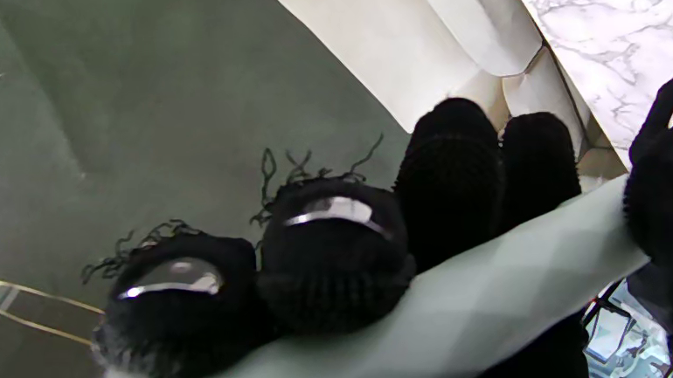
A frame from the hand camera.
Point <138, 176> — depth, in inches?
I'd estimate 23.3in.
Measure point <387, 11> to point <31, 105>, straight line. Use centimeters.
Just about 41.2cm.
